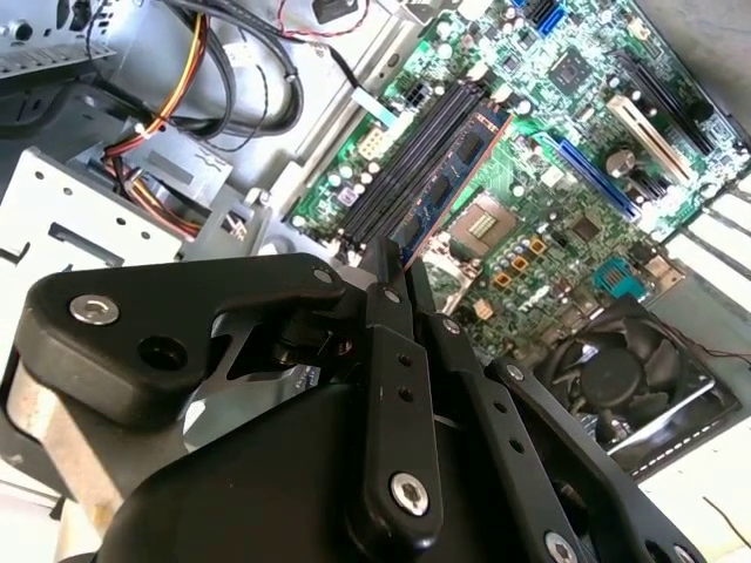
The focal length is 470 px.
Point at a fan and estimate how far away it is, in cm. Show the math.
Position in the image: (622, 375)
Edge pixels: (583, 328), (693, 447)
Apparent size = √((693 − 583)² + (447 − 328)²) = 162 px
Real size ≈ 10.3 cm
Depth = focal length × real size / apparent size = 470 × 10.3 / 162 = 29.9 cm
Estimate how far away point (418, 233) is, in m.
0.152
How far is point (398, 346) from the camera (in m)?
0.094
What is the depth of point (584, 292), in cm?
38.1
